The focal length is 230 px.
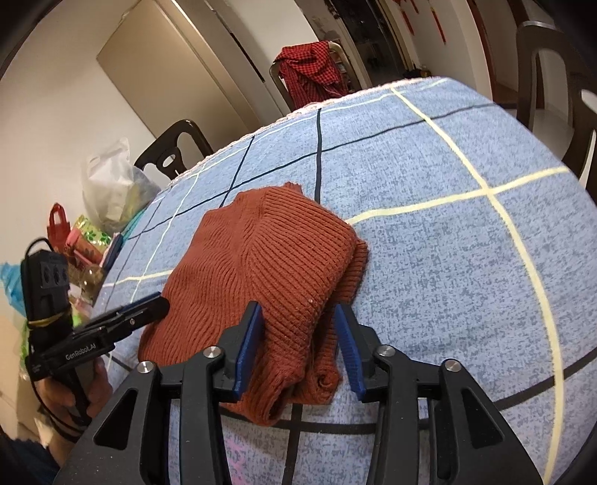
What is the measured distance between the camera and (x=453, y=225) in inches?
5.44

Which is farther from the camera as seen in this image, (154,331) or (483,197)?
(154,331)

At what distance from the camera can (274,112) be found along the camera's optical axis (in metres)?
1.187

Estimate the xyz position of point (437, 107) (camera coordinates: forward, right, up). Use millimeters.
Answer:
(238, 203, 206)

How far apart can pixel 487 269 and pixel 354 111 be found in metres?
0.338

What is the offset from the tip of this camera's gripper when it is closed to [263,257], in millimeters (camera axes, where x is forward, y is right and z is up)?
(26, -24, 31)

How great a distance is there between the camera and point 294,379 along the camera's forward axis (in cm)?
9.8

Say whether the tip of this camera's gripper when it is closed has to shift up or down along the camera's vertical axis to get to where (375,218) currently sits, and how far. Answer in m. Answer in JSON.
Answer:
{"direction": "up", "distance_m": 0.061}

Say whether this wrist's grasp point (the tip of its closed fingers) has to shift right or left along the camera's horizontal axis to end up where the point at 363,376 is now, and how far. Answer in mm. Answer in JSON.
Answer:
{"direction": "right", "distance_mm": 22}

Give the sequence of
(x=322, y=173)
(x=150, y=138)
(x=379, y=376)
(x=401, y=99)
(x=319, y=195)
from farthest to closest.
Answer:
(x=150, y=138) → (x=401, y=99) → (x=322, y=173) → (x=319, y=195) → (x=379, y=376)

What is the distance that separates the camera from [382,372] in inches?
2.75

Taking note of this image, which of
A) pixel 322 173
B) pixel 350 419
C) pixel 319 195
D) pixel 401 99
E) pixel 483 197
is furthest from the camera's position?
pixel 401 99

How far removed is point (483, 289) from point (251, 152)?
0.437 m

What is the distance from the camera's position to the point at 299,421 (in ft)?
0.353

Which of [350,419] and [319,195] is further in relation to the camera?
[319,195]

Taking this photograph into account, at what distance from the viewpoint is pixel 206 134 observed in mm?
1047

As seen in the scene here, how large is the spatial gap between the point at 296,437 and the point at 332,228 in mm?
139

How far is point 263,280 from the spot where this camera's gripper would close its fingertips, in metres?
0.031

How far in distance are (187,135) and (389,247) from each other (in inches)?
36.41

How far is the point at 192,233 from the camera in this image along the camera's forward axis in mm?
330

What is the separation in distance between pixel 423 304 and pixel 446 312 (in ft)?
0.050

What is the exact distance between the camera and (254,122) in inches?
39.26

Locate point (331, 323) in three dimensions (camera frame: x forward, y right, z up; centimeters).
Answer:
(13.1, 2.1, -4.4)

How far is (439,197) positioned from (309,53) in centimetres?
106.9

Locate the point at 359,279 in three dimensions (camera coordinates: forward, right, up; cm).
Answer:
(15.2, 4.3, -2.1)

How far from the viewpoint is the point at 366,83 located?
231.7cm

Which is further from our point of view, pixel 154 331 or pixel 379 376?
pixel 154 331
